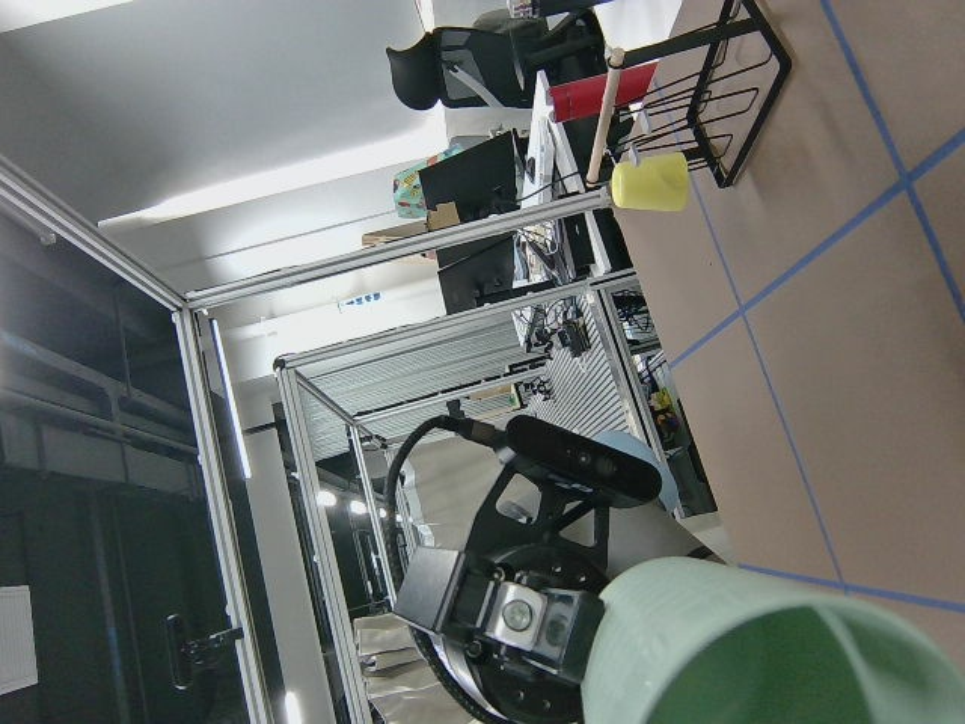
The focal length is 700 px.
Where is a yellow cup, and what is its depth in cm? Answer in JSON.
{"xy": [655, 184], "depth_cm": 87.9}
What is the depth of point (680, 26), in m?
0.966
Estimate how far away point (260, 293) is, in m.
1.449
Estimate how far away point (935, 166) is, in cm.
58.3
